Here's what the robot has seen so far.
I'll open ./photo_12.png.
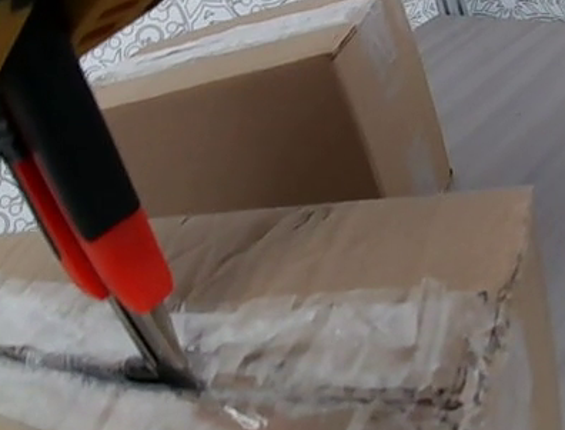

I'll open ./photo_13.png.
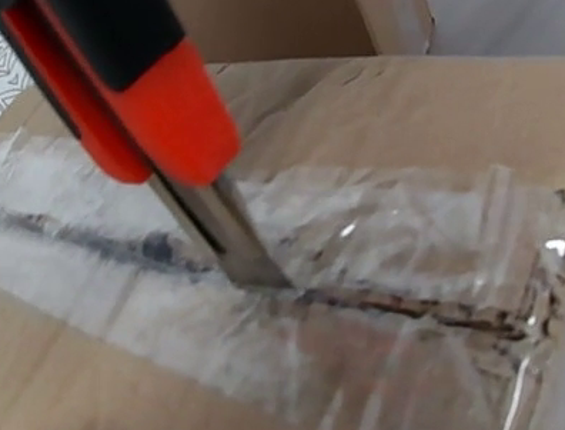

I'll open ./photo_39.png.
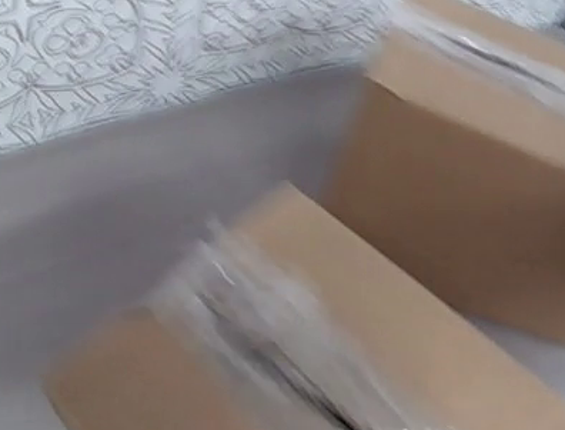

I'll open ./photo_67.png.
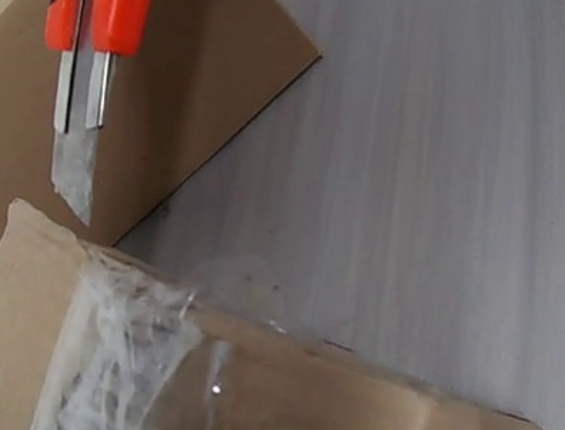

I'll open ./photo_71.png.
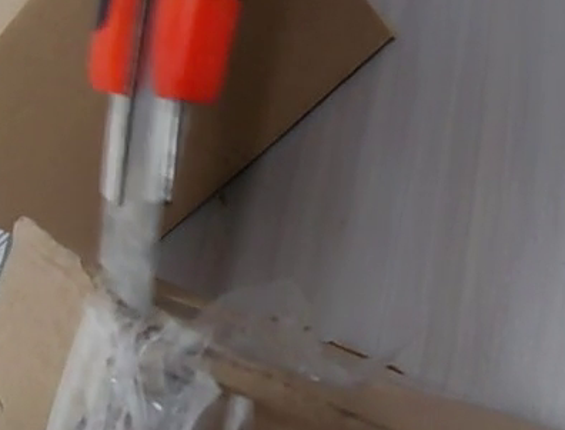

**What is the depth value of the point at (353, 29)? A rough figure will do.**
29 cm

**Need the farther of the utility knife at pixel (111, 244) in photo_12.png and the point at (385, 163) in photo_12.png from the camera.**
the point at (385, 163) in photo_12.png

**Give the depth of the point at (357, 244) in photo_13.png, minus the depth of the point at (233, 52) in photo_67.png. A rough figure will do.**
-20 cm

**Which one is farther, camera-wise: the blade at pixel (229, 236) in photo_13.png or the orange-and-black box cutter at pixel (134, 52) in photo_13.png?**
the blade

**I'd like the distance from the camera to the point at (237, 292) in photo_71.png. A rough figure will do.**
31 cm

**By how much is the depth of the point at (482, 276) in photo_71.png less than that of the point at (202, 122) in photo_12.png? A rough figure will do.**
11 cm

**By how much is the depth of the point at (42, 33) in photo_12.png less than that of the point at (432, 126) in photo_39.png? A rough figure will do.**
23 cm

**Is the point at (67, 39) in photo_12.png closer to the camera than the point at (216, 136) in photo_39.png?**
yes

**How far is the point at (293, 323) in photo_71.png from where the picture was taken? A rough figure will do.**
28 cm

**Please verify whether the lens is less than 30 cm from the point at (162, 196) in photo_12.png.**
no

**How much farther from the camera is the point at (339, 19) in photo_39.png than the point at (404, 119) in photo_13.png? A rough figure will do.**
44 cm

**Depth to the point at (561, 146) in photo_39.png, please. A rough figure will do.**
31 cm

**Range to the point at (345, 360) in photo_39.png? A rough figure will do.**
22 cm

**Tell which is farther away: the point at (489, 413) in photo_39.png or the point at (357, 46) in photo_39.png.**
the point at (357, 46) in photo_39.png

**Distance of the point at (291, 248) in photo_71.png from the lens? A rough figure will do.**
30 cm

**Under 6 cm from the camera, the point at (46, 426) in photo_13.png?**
no

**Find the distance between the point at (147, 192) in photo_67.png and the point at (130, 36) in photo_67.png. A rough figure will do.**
23 cm

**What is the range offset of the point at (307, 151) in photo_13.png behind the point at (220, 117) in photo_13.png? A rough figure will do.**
5 cm

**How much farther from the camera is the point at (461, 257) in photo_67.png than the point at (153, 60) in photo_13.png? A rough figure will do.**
18 cm

